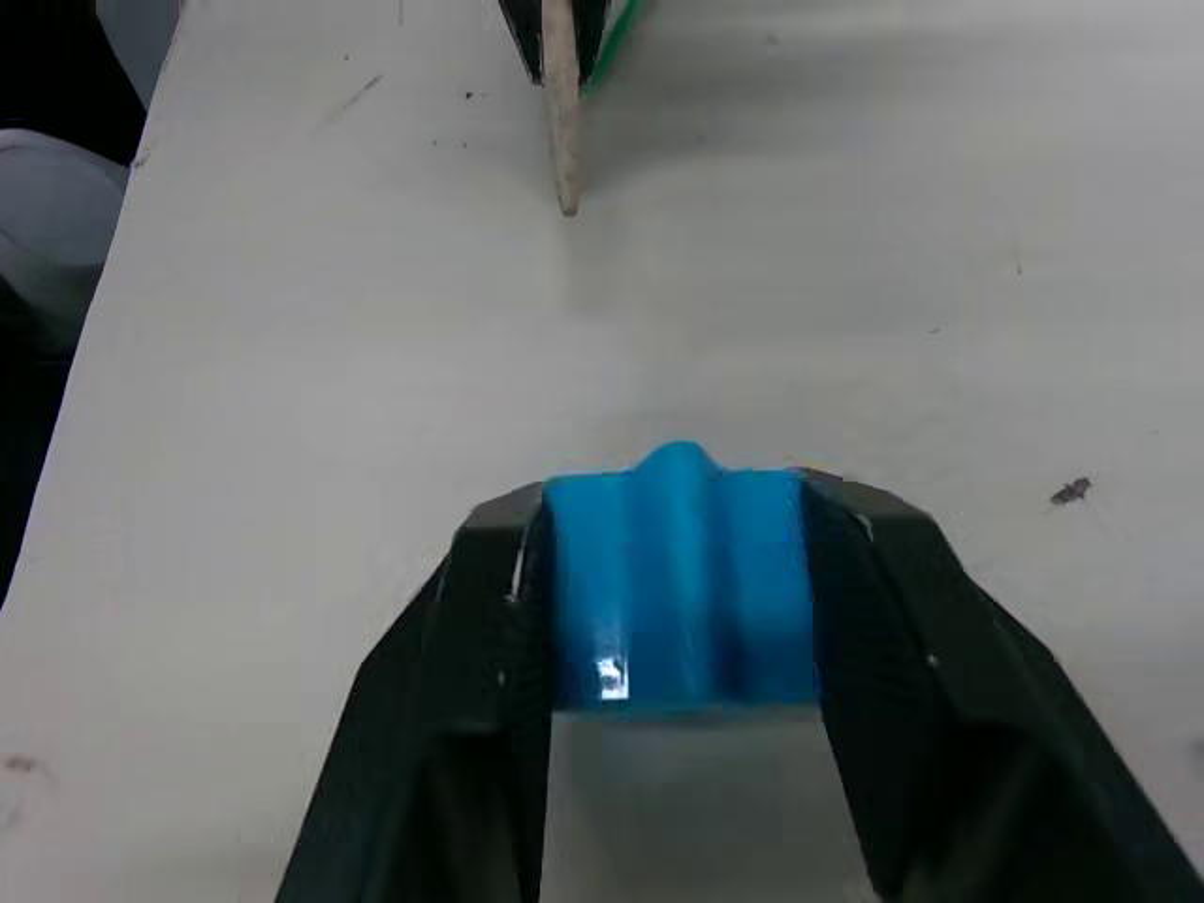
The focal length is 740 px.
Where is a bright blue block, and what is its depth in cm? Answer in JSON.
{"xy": [678, 576], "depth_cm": 8.2}
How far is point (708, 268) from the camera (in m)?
0.135
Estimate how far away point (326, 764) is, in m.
0.059
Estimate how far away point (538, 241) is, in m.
0.139
